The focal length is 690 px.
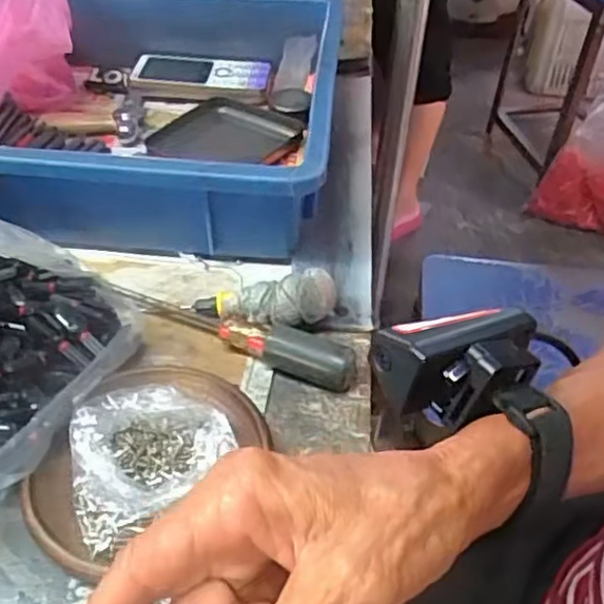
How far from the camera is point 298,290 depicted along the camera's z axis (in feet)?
1.291

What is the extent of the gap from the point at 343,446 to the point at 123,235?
0.204 m

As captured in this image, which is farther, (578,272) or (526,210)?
(526,210)

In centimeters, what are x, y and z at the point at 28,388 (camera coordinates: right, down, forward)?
(-13.9, 4.4, 34.1)

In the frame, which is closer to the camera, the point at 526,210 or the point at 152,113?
the point at 152,113

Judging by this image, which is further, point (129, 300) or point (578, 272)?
point (578, 272)

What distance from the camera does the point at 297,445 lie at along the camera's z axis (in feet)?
1.161

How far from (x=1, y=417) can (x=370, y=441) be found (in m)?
0.183

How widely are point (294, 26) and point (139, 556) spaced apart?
499 millimetres

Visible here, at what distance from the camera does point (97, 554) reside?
28.6cm

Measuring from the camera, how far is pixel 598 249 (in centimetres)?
148.5

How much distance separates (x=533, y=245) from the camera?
148.2 cm

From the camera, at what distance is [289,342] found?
0.378 meters

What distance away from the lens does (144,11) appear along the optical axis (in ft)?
1.963

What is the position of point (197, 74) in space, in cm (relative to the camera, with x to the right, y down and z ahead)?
(-9.2, -19.9, 59.7)

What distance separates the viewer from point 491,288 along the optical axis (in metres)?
1.260

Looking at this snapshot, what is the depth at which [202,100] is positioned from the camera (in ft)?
1.917

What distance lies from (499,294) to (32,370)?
102.8 cm

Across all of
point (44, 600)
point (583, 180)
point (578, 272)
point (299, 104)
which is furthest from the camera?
point (583, 180)

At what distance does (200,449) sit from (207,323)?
0.100m

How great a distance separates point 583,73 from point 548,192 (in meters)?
0.249

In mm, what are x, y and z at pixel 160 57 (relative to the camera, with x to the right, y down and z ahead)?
(-129, -222, 617)

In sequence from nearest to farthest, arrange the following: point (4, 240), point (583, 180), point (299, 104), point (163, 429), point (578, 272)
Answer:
1. point (163, 429)
2. point (4, 240)
3. point (299, 104)
4. point (578, 272)
5. point (583, 180)
